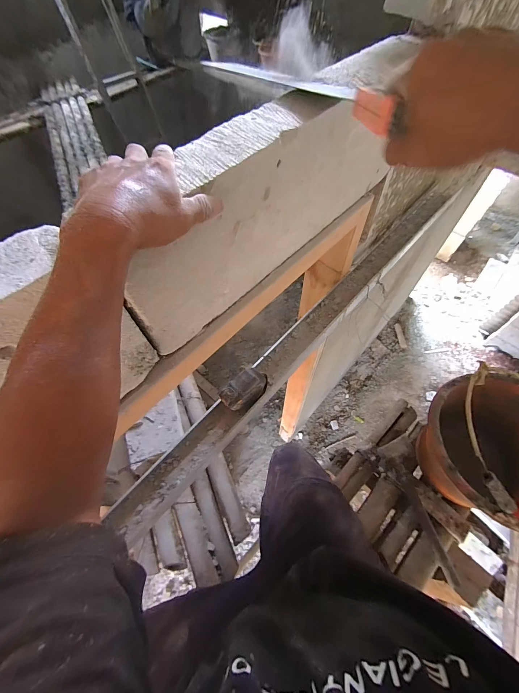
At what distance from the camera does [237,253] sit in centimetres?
38.3

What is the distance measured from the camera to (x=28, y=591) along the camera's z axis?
0.16 m

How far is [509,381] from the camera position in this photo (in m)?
0.55

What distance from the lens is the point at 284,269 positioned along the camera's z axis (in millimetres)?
489

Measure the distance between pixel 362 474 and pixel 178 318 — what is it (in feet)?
1.89

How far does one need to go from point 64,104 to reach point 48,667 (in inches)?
110.52

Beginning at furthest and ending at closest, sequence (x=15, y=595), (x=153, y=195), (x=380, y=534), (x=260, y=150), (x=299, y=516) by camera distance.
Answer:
(x=380, y=534), (x=299, y=516), (x=260, y=150), (x=153, y=195), (x=15, y=595)

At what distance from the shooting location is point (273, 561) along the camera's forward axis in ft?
1.76

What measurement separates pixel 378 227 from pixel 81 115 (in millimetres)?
2198

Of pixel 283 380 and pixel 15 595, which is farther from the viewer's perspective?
pixel 283 380

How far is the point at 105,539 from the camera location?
8.01 inches

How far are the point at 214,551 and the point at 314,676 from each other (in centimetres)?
55.6

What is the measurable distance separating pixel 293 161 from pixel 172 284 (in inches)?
8.50

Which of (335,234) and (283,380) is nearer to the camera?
(335,234)

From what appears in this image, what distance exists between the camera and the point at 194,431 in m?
0.59

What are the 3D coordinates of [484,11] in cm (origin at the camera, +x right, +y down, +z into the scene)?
(39.7, -58.9, 50.3)

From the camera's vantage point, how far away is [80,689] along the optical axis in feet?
0.50

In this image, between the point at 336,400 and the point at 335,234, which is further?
the point at 336,400

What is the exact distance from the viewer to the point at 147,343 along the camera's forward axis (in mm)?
347

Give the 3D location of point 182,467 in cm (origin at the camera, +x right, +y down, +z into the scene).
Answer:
(-15.2, 24.1, 56.8)

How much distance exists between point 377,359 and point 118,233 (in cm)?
278.0

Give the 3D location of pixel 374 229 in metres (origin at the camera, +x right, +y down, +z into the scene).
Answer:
(0.303, -0.308, 0.755)

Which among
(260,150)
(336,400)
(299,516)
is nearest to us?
(260,150)
